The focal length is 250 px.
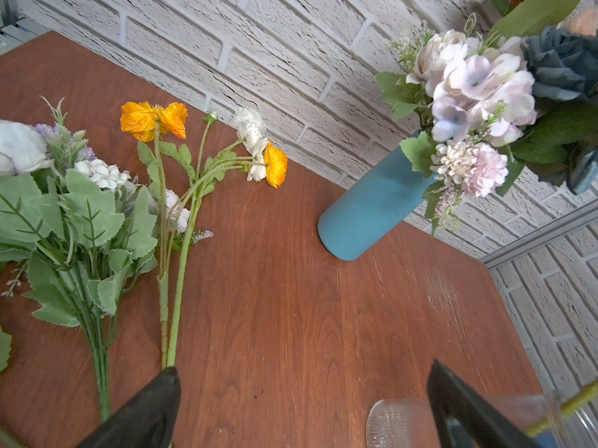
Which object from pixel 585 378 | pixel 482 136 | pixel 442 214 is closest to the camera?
pixel 482 136

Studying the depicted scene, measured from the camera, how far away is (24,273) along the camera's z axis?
0.228m

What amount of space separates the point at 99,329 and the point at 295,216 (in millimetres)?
303

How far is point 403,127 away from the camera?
51.3 centimetres

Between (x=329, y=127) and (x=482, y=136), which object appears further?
(x=329, y=127)

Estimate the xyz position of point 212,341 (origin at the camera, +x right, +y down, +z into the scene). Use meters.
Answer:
(-0.094, 0.122, 0.275)

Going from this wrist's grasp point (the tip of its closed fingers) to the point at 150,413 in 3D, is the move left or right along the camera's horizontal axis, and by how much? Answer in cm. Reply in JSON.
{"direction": "left", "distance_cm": 4.6}

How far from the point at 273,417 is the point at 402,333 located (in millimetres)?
266

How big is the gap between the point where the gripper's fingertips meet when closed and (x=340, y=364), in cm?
28.1

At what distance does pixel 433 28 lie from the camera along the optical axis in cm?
39.5

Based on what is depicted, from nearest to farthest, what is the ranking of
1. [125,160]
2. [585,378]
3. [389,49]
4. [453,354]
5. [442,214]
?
[442,214] → [125,160] → [389,49] → [453,354] → [585,378]

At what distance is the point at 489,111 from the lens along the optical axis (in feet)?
0.702

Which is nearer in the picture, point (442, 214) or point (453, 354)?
point (442, 214)

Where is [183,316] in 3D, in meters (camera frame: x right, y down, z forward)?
(-0.126, 0.095, 0.275)

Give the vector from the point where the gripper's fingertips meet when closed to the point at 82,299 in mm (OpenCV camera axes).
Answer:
(-181, 5, 120)

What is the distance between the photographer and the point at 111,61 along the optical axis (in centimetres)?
44.5

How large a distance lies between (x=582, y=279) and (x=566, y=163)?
603mm

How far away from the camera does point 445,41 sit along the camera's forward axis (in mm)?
244

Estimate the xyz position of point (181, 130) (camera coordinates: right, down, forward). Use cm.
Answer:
(-14.6, -10.8, 32.2)

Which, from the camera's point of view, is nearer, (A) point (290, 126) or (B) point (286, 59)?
(B) point (286, 59)

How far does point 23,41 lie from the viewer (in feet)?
1.257

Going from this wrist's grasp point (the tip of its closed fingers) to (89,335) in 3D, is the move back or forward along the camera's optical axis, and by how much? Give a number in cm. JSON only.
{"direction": "forward", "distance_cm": 11.0}

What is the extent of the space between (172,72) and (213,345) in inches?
17.01

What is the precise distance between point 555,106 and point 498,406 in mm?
257

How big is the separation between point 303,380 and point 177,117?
1.113 feet

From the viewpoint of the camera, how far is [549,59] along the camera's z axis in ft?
0.689

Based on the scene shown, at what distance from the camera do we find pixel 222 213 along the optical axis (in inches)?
14.74
